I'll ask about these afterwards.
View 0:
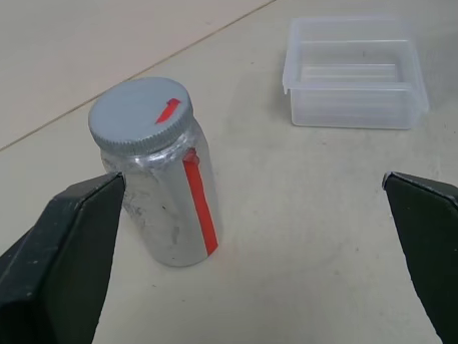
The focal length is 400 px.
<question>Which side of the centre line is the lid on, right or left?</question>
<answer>left</answer>
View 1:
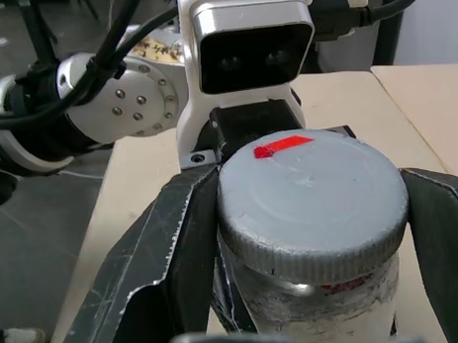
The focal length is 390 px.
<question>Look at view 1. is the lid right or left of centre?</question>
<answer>right</answer>
